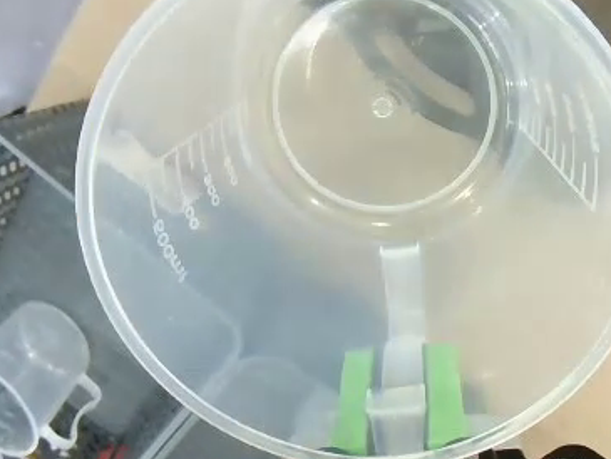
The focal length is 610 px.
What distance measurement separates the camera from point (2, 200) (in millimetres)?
452

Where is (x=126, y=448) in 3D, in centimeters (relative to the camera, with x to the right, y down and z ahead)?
(-17.6, 21.1, 54.9)

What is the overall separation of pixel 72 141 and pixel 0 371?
0.189 meters

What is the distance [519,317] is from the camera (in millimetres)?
124

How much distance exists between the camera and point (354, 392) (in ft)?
0.393

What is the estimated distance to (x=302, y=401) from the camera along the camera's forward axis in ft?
0.406

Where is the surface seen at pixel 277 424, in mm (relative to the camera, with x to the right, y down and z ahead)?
(-6, 39, 116)

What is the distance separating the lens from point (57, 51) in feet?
1.437

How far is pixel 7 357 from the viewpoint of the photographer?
43.9 cm

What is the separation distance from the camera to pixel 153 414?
53.1 cm

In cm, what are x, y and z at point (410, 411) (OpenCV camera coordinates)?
(2.0, 3.5, 11.3)

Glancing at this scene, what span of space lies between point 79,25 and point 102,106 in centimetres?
37.0

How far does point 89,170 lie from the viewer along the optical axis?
0.111m

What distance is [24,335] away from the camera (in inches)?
18.44
